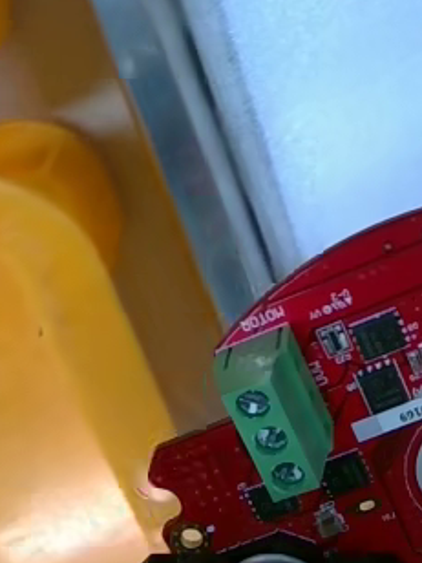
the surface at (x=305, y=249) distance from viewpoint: 8.2 in
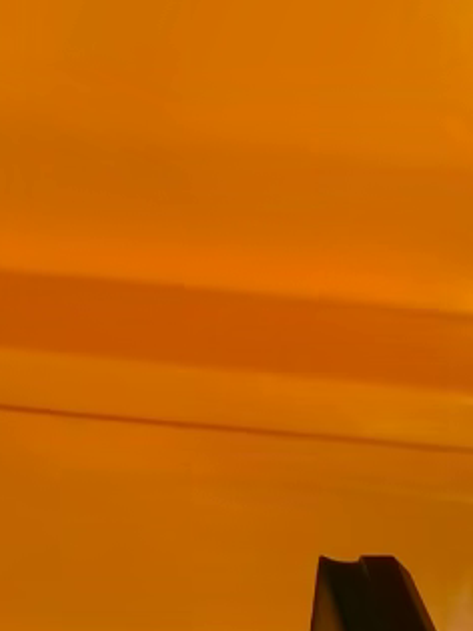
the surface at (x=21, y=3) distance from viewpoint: 9.1 in
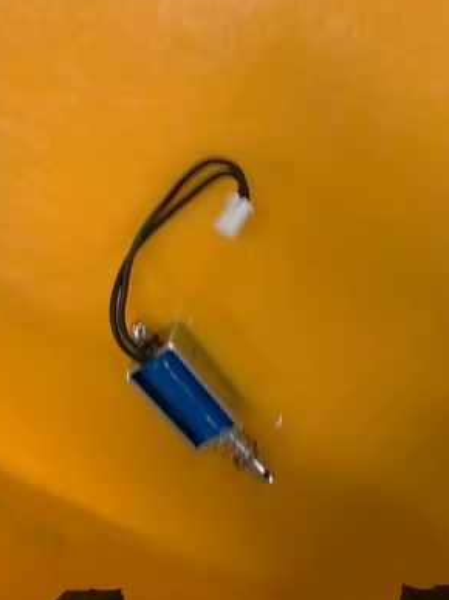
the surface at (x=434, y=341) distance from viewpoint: 6.2 in
